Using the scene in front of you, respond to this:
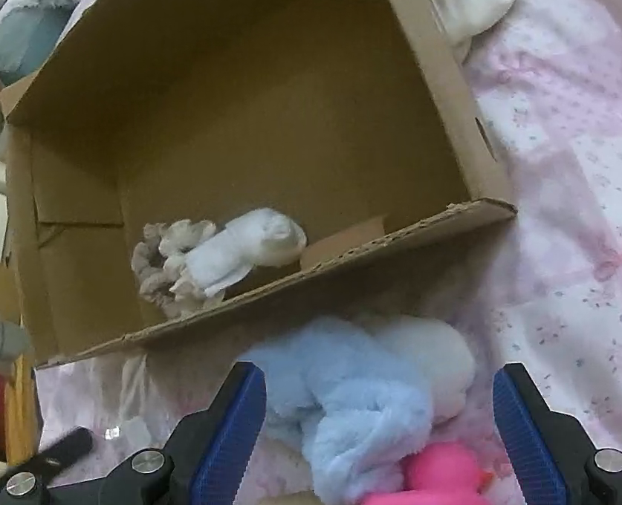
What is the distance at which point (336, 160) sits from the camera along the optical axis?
24.6 centimetres

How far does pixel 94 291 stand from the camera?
311mm

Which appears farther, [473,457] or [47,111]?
[47,111]

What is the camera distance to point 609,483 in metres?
0.060

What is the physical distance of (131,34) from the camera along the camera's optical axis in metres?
0.248

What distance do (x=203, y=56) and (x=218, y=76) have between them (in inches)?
0.80

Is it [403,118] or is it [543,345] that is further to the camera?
[403,118]

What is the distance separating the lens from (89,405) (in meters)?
0.343

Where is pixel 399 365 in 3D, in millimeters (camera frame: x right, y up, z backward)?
(30, -39, -152)

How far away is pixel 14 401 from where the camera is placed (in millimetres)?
1296

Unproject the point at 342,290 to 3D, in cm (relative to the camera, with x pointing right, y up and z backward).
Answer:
(1.6, -1.9, -23.2)

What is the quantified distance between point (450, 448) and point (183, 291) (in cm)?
17.2

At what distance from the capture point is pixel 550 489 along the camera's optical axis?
2.64 inches

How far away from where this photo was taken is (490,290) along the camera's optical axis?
0.181m

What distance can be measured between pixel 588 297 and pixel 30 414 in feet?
5.574

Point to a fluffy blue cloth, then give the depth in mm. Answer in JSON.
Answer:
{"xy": [350, 411], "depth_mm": 149}

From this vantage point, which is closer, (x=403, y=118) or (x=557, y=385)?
(x=557, y=385)

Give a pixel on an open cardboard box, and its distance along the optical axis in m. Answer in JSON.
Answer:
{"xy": [432, 54], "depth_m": 0.128}

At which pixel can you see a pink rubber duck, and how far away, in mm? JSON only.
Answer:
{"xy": [432, 503], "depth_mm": 129}

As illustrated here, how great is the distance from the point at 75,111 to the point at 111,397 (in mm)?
219

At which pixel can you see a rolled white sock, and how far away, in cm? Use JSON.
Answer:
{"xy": [253, 247], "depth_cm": 24.3}
